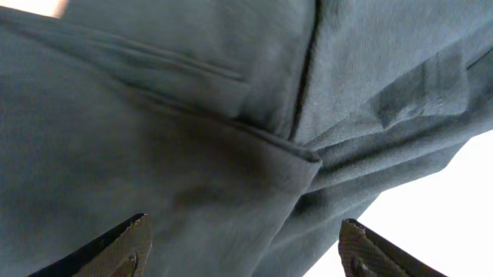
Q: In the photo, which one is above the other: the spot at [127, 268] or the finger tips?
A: the finger tips
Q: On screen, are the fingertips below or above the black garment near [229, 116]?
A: below
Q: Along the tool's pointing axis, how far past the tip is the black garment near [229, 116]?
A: 5 cm
